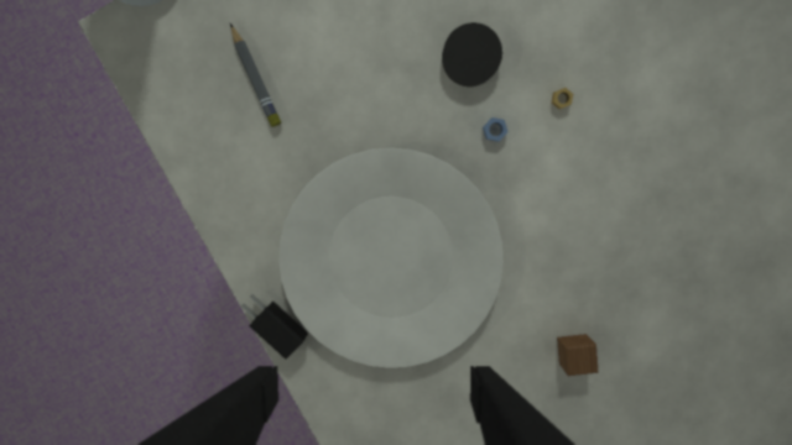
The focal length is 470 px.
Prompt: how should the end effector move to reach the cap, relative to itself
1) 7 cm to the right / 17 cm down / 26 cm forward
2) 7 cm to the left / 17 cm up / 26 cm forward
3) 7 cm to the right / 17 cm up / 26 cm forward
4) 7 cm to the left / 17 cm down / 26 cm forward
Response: 3)

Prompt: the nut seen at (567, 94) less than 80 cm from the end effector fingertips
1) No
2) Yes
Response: 2)

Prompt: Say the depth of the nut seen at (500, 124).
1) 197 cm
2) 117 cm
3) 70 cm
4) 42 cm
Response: 4)

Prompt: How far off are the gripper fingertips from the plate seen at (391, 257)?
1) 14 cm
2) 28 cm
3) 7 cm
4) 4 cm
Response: 2)

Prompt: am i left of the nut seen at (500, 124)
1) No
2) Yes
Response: 2)

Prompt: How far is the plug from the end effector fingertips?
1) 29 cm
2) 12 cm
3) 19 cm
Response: 1)

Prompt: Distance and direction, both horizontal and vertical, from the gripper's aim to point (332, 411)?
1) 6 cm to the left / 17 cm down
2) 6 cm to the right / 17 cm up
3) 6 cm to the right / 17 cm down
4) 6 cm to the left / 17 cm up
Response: 1)

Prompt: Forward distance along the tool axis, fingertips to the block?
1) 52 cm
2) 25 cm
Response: 2)

